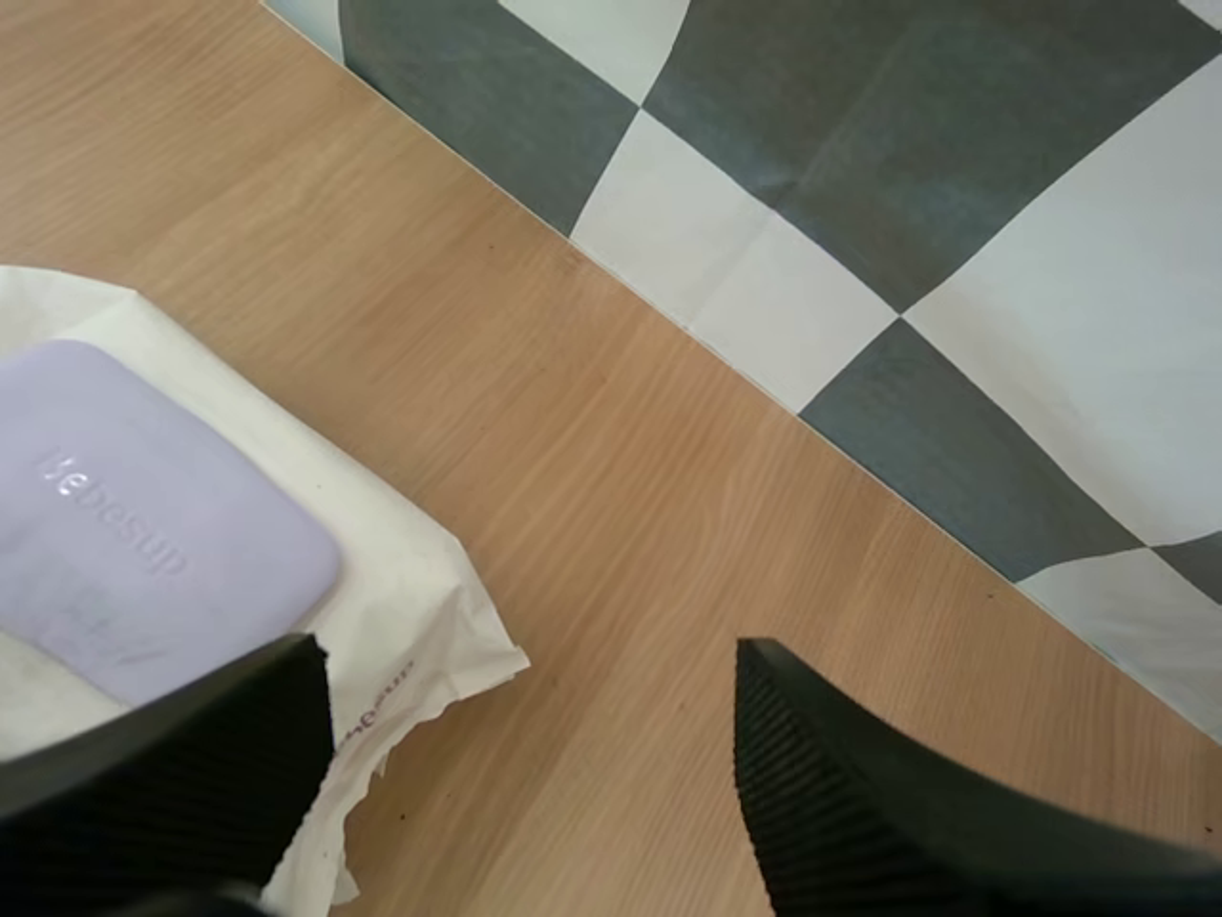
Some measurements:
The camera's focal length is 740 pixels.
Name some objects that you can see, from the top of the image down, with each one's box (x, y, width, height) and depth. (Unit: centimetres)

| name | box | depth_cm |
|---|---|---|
| checkered calibration board | [271, 0, 951, 739] | 29.6 |
| white paper bag | [0, 267, 527, 650] | 22.7 |
| purple soap bar | [0, 340, 340, 365] | 19.8 |

